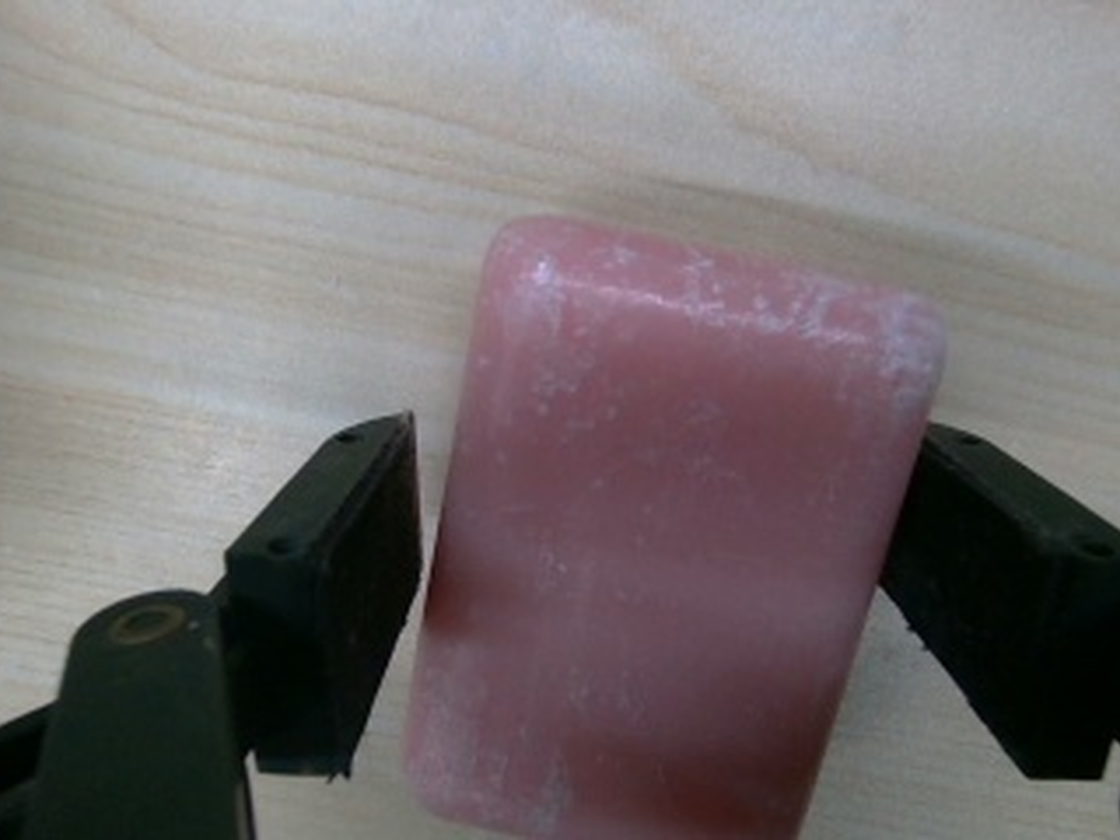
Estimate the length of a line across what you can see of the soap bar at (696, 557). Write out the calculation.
True size ≈ 4.3 cm
Endpoints: (447, 507), (869, 592)
Size in pixels = √((869 - 447)² + (592 - 507)²) = 430 px
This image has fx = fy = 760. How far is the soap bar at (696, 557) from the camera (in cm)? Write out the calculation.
Distance = focal length × true size / size in pixels = 760 × 4.3 / 430 = 7.6 cm
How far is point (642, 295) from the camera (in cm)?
7.0
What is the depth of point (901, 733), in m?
0.122
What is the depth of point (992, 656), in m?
0.074
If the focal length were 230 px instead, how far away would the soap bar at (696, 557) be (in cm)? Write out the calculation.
Distance = focal length × true size / size in pixels = 230 × 4.3 / 430 = 2.3 cm
